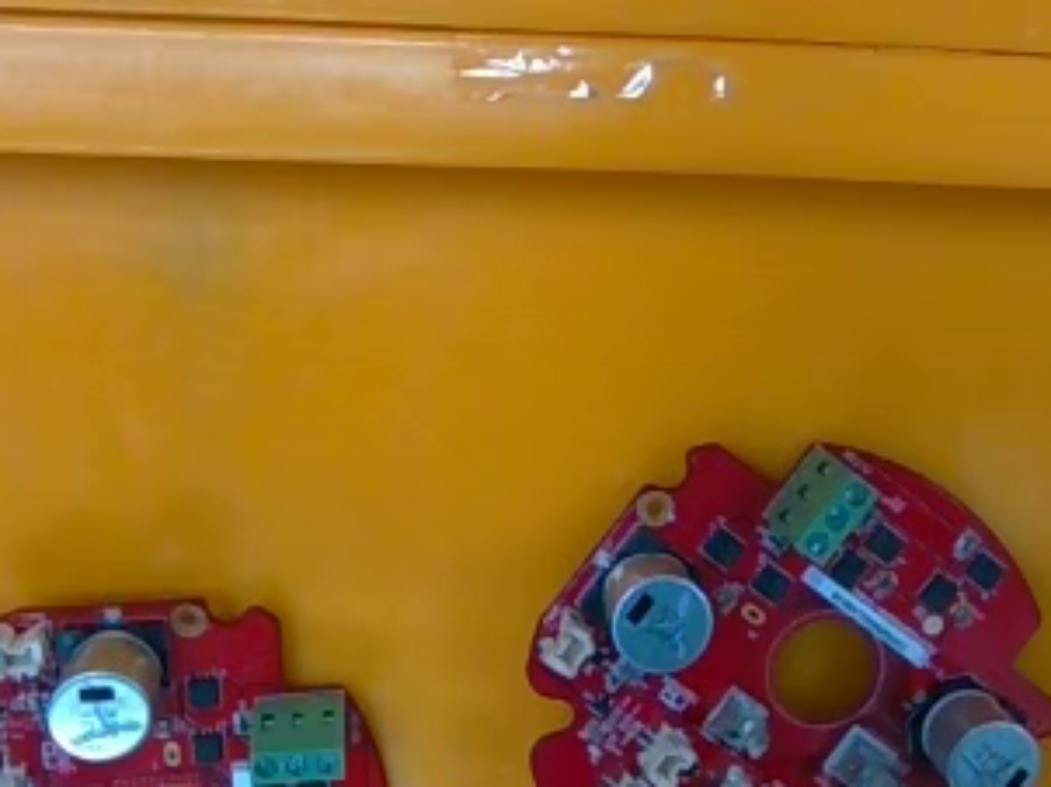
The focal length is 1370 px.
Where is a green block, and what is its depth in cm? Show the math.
Position in the image: (290, 733)
Edge pixels: (253, 743), (346, 734)
Span in the image = √((346 − 253)² + (743 − 734)²) = 93 px
True span ≈ 1.6 cm
Distance = focal length × true span ÷ span in the image = 1370 × 1.6 ÷ 93 = 23.6 cm
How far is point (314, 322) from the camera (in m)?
0.23
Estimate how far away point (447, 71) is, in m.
0.15
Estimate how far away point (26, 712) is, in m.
0.23
